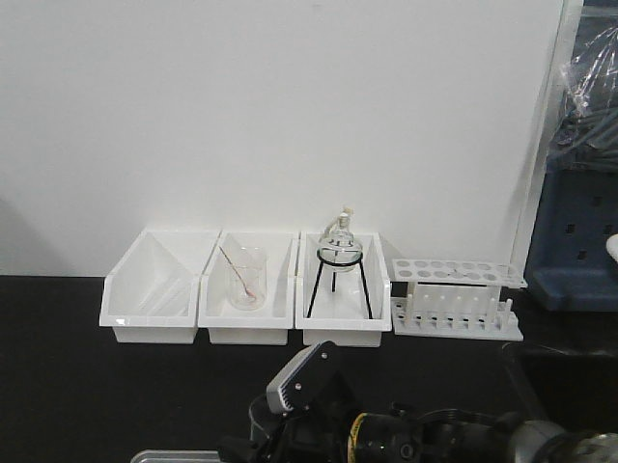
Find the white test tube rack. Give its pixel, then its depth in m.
(450, 298), 0.867 m
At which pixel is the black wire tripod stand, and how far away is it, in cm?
(359, 262), 95.9 cm
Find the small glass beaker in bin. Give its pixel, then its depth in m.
(249, 265), 0.964 m
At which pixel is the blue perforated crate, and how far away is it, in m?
(571, 266), 0.927 m
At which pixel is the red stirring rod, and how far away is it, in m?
(251, 294), 0.922 m
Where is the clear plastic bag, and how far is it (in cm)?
(585, 138), 76.0 cm
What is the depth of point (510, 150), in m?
0.875
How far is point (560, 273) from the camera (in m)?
0.926
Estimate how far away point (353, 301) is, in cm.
91.8
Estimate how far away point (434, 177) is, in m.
0.889
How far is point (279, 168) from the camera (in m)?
0.898
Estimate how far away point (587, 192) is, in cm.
86.4
